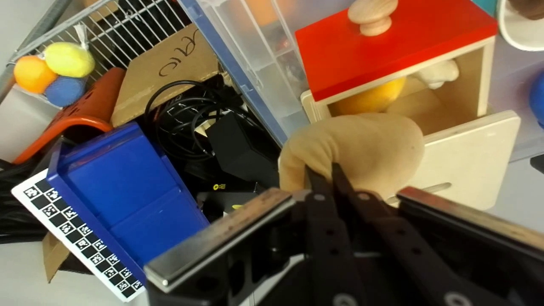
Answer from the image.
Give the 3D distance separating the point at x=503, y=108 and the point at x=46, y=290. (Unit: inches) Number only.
30.1
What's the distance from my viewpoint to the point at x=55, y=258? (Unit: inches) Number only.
21.4
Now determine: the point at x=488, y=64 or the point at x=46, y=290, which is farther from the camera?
point at x=46, y=290
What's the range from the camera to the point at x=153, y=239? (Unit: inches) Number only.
19.0
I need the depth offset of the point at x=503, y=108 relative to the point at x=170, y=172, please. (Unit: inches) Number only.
-3.7
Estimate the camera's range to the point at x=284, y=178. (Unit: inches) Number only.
6.9
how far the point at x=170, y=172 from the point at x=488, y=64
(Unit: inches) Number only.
16.2
